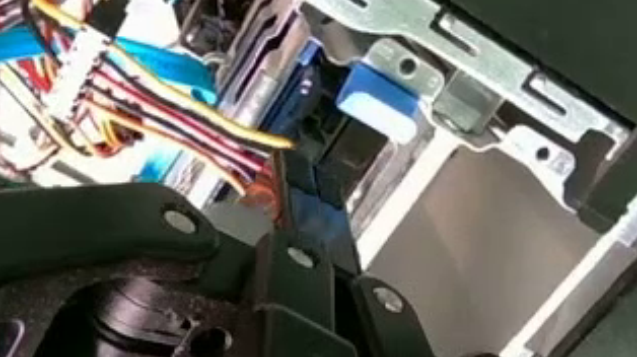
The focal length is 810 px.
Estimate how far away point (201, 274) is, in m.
0.12
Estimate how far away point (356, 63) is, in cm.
16.4
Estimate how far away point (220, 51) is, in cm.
27.3
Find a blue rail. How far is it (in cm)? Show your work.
Location: (376, 100)
Edges: (343, 81), (417, 123)
Size in the image = √((417 − 343)² + (123 − 81)²) = 85 px
True size ≈ 1.7 cm
Depth = focal length × true size ÷ size in the image = 810 × 1.7 ÷ 85 = 16.2 cm
